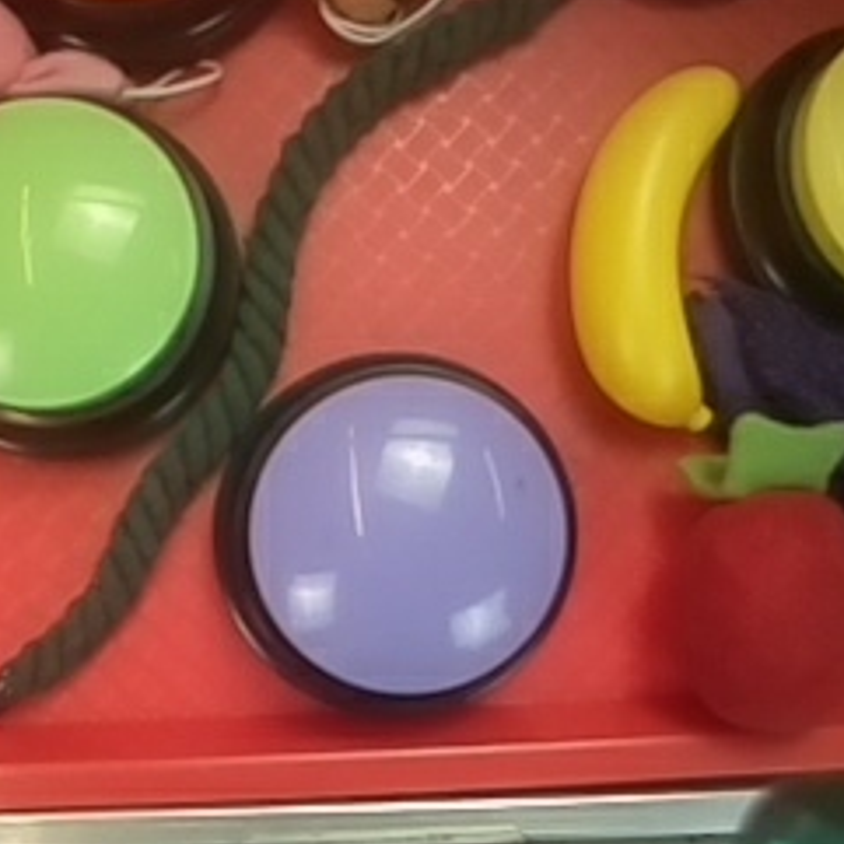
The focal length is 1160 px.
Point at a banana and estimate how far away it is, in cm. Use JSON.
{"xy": [635, 243], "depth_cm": 27.1}
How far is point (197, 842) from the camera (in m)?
0.288
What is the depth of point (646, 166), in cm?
27.3
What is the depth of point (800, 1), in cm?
29.5
